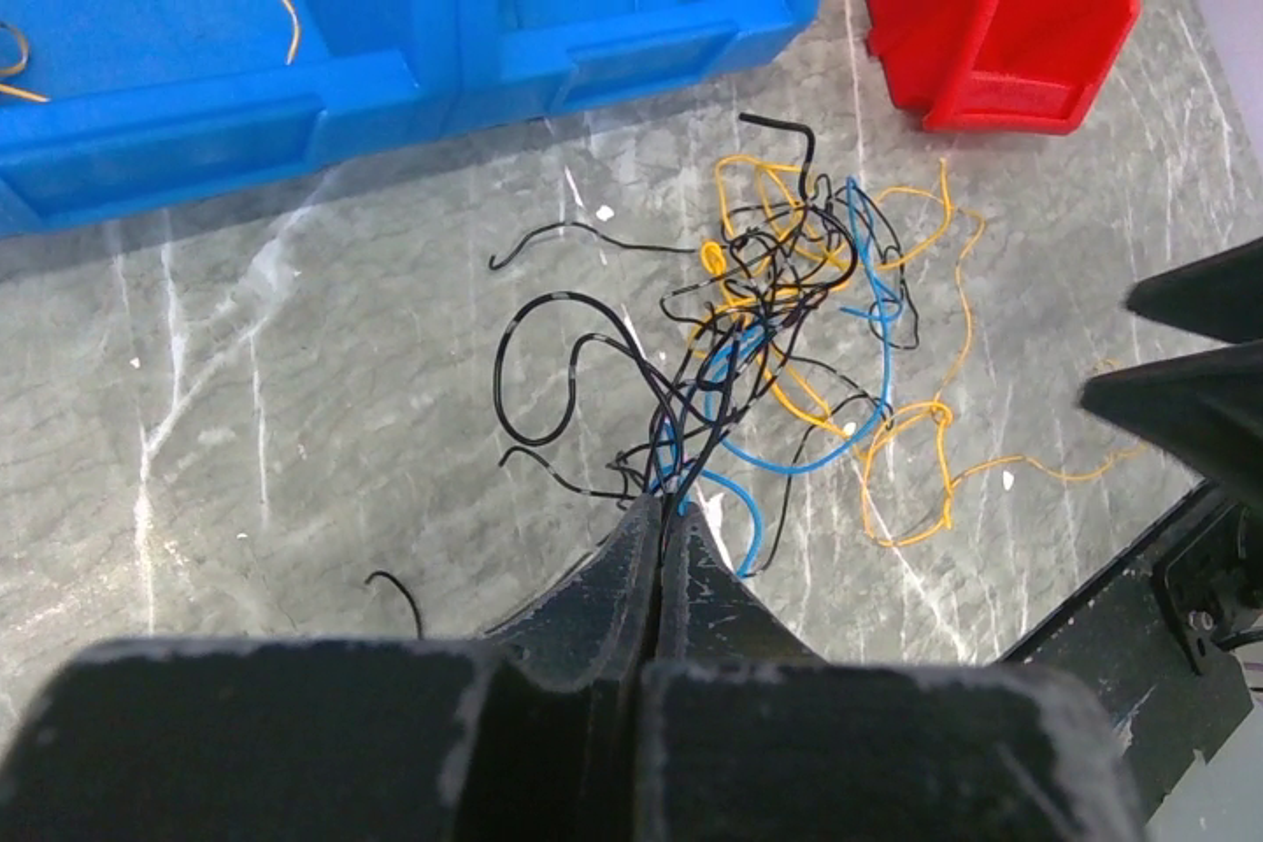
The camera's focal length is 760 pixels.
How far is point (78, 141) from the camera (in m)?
0.172
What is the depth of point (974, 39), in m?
0.342
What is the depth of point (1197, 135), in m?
0.564
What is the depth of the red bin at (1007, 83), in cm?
41.4
